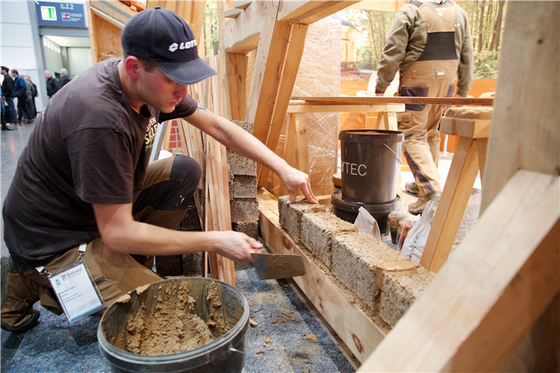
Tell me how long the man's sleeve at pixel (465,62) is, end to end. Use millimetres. 529 millimetres
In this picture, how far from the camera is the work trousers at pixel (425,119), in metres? 2.626 metres
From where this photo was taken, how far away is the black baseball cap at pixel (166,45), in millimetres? 1165 millimetres
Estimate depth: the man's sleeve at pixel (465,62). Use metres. 2.741 metres
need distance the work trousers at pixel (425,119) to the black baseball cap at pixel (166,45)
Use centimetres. 187.7 centimetres
